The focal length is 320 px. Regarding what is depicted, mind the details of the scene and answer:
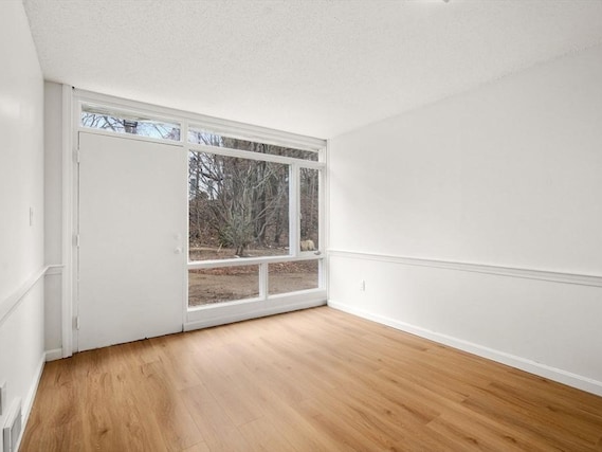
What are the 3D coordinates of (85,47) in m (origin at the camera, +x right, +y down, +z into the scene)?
(-1.56, -1.29, 2.35)

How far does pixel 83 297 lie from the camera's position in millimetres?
3084

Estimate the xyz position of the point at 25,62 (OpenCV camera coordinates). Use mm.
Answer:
(-1748, -1037, 2078)

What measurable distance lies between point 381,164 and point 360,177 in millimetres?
373

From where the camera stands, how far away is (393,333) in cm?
350

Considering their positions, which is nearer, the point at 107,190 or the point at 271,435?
the point at 271,435

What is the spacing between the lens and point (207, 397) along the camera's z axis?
2262mm

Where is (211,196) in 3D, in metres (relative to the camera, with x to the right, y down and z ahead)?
(-1.08, -0.36, 3.87)

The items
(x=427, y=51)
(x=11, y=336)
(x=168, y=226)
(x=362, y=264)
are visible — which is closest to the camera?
(x=11, y=336)

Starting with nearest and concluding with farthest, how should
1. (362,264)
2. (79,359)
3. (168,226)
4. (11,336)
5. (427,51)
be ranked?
(11,336), (427,51), (79,359), (168,226), (362,264)

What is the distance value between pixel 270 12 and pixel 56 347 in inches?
129

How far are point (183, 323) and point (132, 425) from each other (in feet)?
5.47

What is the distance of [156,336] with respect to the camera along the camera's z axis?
344 cm

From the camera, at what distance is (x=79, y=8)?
6.39ft

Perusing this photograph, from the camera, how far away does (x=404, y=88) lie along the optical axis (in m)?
2.97

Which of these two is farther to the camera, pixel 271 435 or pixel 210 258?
pixel 210 258

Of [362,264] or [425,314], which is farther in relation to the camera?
[362,264]

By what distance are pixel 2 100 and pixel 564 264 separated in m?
3.66

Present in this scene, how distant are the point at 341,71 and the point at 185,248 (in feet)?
8.03

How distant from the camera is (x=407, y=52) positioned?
236cm

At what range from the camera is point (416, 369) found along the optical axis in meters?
2.64

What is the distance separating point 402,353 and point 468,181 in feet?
5.74

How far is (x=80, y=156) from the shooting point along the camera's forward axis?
307 centimetres
